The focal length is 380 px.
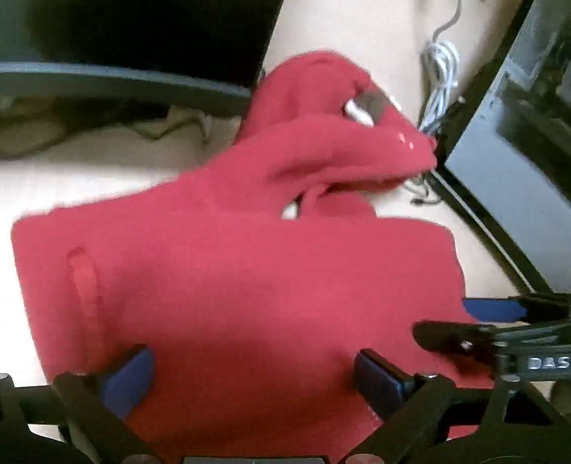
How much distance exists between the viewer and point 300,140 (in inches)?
9.57

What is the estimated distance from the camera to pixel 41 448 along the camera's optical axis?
0.175 feet

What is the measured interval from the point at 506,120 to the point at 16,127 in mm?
558

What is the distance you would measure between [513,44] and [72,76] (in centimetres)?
51.8

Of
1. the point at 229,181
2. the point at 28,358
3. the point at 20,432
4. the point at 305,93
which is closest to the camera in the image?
the point at 20,432

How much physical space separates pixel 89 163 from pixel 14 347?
175mm

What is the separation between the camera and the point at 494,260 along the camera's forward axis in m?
0.455

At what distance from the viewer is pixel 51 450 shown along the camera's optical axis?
5.4 cm

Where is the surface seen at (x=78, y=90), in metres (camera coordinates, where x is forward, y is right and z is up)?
(0.176, -0.109, 0.081)

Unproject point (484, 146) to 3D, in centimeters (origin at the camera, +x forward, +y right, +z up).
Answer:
(46.7, 27.4, 12.3)

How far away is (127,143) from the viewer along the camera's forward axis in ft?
1.044

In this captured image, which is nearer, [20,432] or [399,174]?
[20,432]

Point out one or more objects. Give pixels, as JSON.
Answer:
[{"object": "red fleece garment", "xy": [241, 272]}]

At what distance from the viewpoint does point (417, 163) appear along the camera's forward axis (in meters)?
0.310

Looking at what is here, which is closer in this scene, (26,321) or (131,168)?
(26,321)

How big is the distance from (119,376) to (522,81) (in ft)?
1.763

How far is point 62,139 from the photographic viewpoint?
0.938ft

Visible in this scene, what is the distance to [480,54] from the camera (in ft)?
1.626
